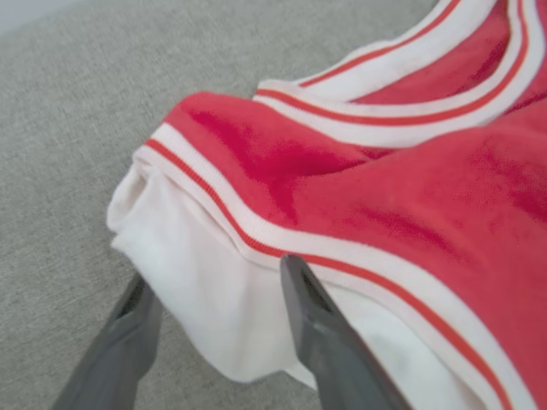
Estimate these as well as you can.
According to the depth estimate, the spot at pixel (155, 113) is 168 mm from the camera.
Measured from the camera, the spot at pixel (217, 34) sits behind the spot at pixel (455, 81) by 28 mm.
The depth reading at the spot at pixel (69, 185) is 151 mm.
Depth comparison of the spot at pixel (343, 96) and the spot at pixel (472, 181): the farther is the spot at pixel (343, 96).
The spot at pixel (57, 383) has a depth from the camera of 119 mm.
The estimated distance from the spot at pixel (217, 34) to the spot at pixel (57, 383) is 180 mm.
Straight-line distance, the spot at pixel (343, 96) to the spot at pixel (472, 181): 61 mm.
